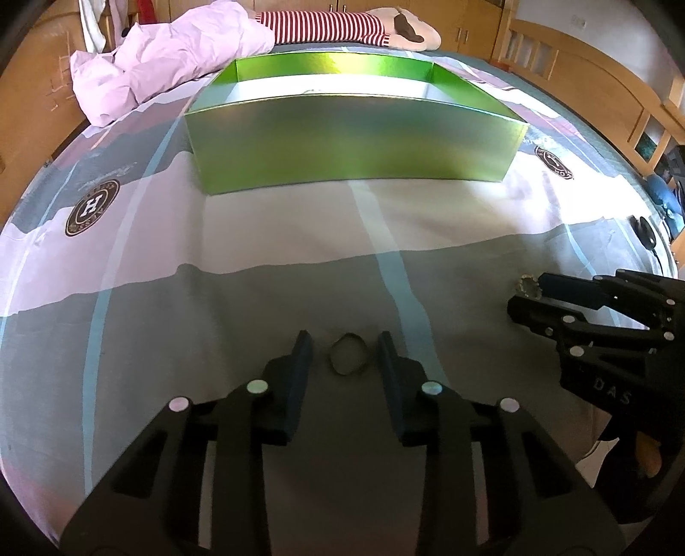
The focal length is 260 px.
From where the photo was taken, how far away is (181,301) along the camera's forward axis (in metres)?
0.13

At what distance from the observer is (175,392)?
4.07 inches

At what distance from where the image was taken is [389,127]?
0.541ft

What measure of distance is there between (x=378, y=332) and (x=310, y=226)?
0.268ft

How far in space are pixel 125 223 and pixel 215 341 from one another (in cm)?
14.8

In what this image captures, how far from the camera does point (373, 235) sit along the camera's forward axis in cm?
17.0

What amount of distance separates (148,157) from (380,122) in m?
0.26

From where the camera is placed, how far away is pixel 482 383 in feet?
0.38

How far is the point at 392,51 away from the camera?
60.3cm

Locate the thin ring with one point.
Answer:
[348,359]

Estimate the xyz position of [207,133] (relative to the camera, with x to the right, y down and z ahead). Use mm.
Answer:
(-89, -91, 140)

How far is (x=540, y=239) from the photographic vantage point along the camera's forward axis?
0.18m

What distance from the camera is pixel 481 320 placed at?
5.45 inches

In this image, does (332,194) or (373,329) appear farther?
(332,194)

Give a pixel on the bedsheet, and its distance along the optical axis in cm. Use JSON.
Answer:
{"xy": [266, 244], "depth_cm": 16.0}

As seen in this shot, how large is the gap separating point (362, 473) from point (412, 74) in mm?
429

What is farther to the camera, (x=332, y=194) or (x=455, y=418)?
(x=332, y=194)

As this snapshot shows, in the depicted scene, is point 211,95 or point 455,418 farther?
point 211,95

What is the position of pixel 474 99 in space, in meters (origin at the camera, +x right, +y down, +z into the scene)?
(0.151, -0.198, 0.226)
